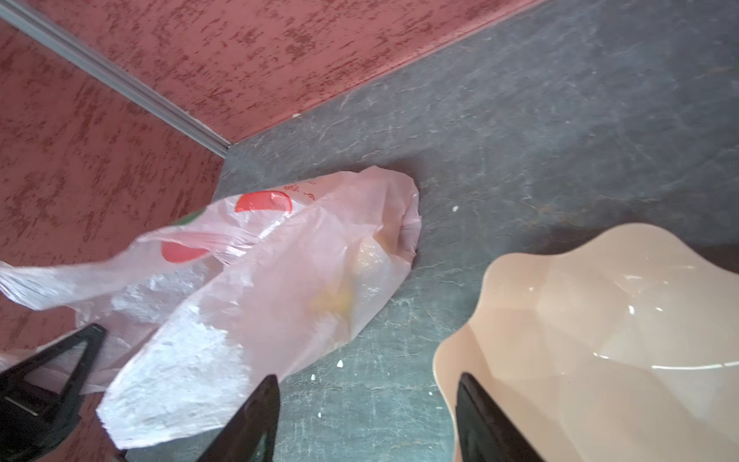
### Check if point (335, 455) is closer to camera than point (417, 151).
Yes

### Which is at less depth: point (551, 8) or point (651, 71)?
Point (651, 71)

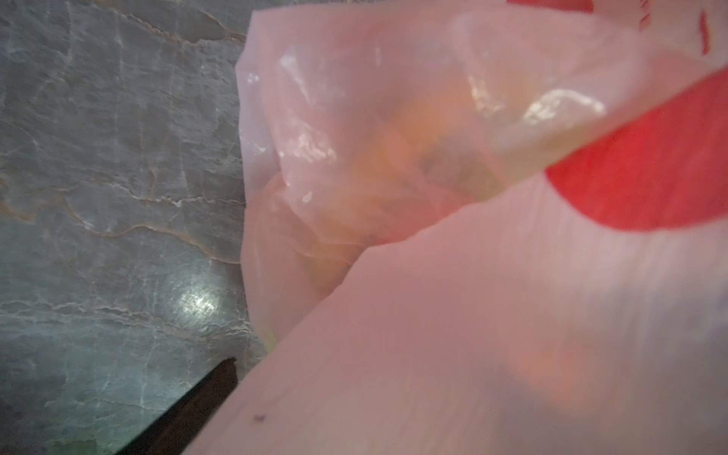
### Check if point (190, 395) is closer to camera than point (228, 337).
Yes

